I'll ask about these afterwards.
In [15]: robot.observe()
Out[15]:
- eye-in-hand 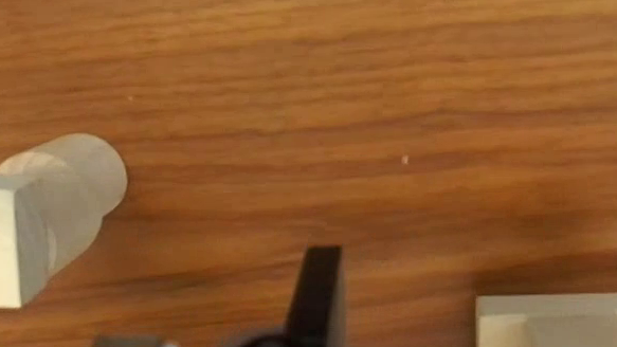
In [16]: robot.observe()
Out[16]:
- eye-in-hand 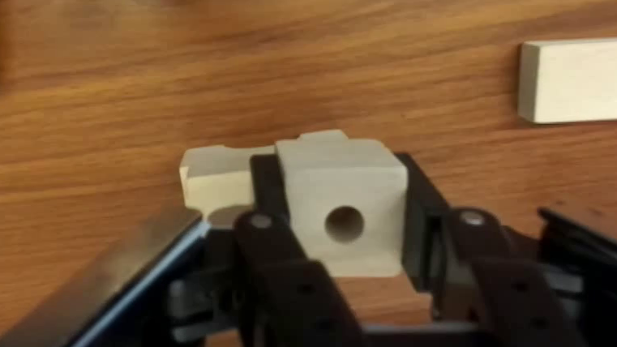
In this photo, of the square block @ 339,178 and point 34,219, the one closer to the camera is the square block @ 339,178.
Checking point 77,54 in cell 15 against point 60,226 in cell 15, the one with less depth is point 60,226 in cell 15.
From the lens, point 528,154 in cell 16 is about 24 cm away.
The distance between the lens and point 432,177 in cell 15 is 25 cm.
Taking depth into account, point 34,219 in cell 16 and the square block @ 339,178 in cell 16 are 14 cm apart.
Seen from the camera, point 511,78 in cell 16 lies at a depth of 23 cm.
